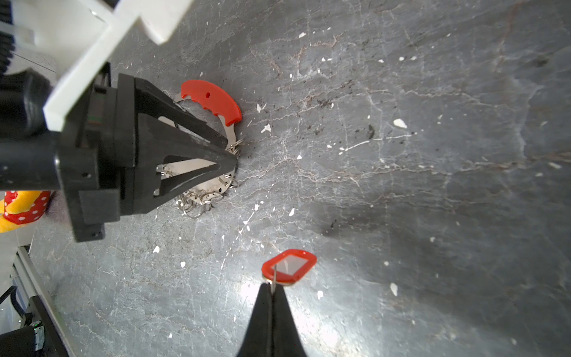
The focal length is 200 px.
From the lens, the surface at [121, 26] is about 3.4 inches away.
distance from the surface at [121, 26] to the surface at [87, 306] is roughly 15.9 inches
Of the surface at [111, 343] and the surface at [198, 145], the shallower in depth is the surface at [198, 145].
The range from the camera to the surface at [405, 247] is 5.1 inches.
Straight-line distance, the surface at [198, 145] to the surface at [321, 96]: 4.3 inches.
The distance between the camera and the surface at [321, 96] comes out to 6.8 inches.
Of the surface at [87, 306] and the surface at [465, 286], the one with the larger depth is the surface at [87, 306].
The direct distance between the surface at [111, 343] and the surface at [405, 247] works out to 14.7 inches.
